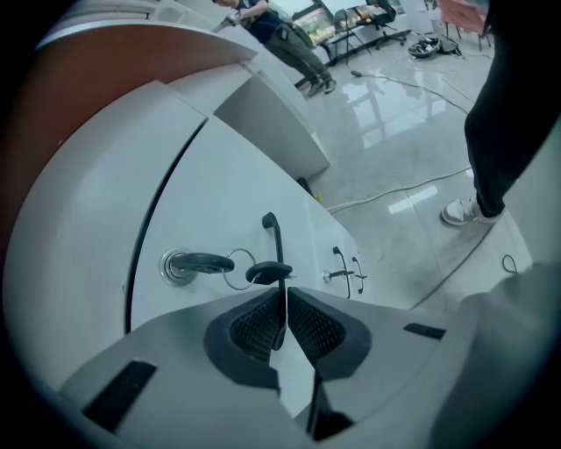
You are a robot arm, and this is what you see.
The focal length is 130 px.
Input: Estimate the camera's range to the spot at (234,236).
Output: 98 mm
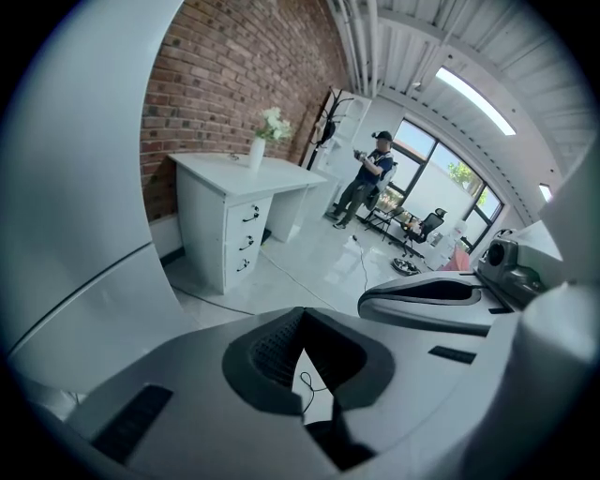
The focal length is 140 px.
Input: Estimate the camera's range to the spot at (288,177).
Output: 863 mm
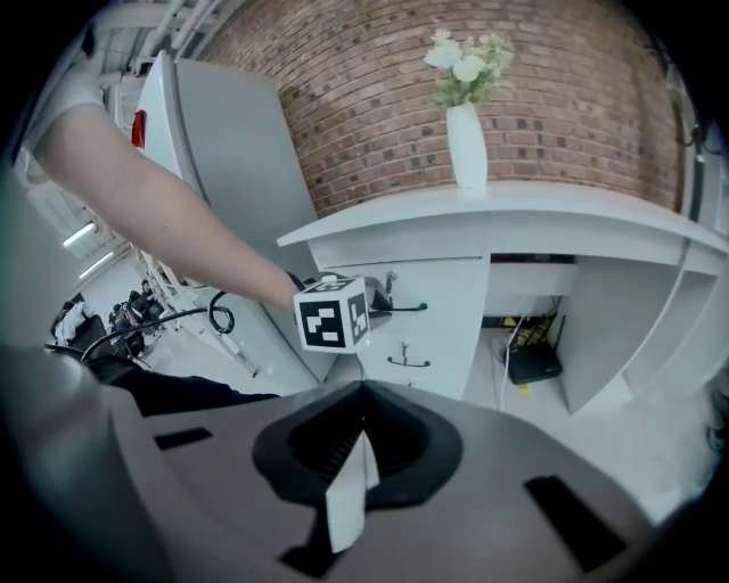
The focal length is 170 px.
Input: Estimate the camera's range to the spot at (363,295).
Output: 206 mm
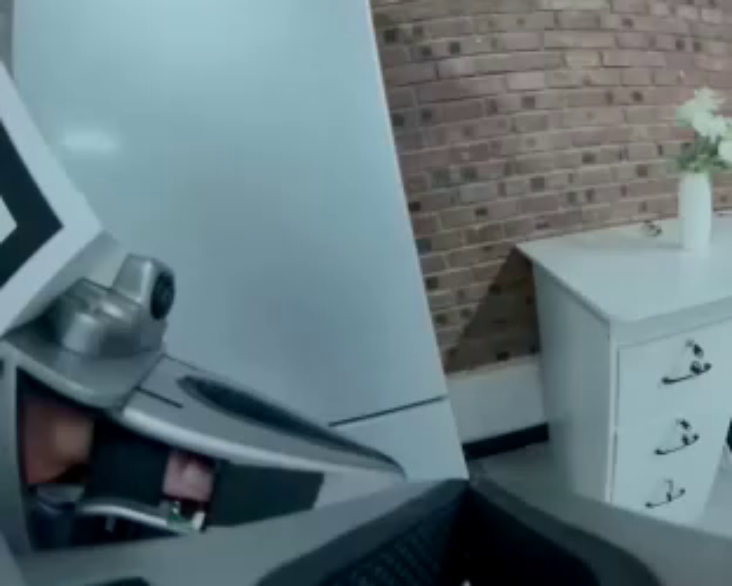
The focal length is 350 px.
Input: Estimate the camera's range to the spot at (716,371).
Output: 465 mm
